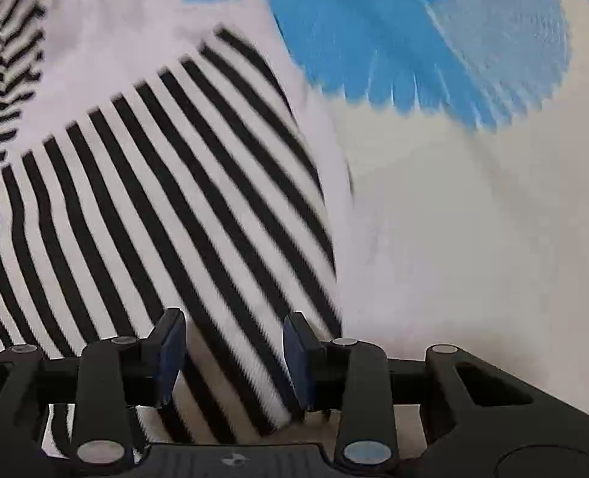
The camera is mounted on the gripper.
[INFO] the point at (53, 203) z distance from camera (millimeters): 215
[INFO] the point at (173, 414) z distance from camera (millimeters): 176
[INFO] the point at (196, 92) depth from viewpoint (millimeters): 241
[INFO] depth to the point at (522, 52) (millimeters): 245
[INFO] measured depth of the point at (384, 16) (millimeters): 261
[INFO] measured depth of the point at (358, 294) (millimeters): 192
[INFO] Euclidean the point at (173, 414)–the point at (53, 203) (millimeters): 127
